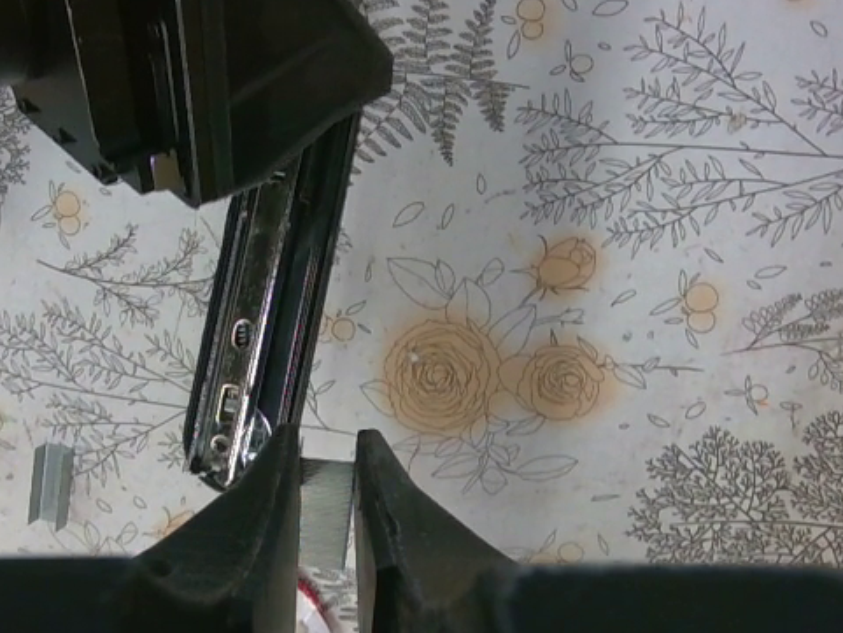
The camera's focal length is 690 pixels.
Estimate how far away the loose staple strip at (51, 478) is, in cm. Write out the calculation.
Actual span ≈ 3.3 cm
Opposite edges: (47, 522), (55, 443)
Apparent span = sqrt((55 - 47)^2 + (522 - 443)^2) = 79 px
Distance = focal length * actual span / apparent span = 690 * 3.3 / 79 = 28.8 cm
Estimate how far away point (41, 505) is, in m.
0.278
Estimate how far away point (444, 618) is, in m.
0.043
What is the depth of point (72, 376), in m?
0.268
